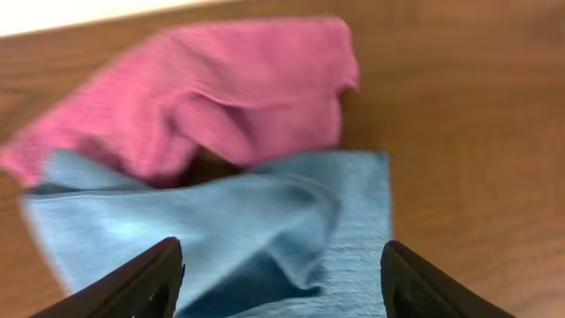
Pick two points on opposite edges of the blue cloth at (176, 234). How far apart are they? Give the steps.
True span ~ 24.9 cm
Opposite edges: (35, 234), (391, 235)
Span in pixels = sqrt((391 - 35)**2 + (235 - 234)**2) = 356 px
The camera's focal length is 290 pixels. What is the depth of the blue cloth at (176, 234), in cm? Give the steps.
Depth = focal length * true span / span in pixels = 290 * 24.9 / 356 = 20.3 cm
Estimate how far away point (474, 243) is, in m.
0.208
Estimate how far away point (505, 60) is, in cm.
24.5
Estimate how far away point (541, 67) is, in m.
0.243
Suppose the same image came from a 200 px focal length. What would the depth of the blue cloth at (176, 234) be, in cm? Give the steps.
Depth = focal length * true span / span in pixels = 200 * 24.9 / 356 = 14.0 cm
